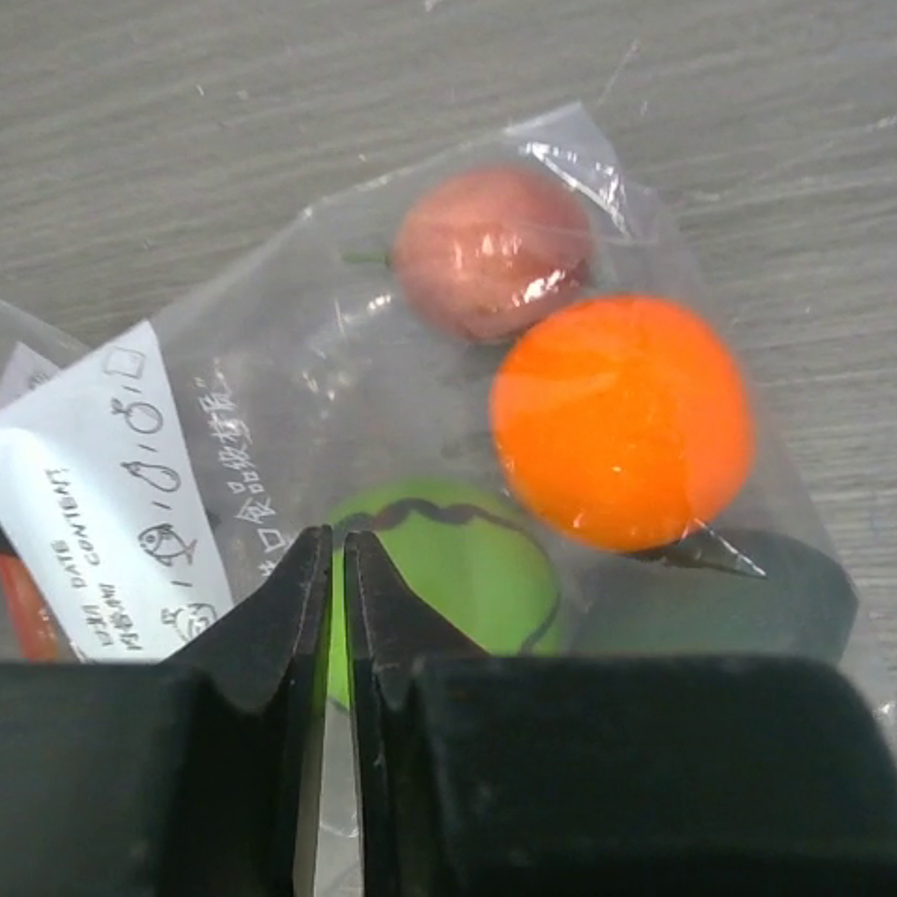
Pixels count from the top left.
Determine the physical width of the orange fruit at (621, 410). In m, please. 0.074 metres.
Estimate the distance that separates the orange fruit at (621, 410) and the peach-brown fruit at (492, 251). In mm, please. 68 millimetres.
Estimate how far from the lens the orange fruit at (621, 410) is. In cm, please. 20.3 centimetres.
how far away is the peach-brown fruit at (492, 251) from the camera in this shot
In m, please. 0.234 metres.
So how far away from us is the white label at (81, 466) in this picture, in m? 0.183 metres.
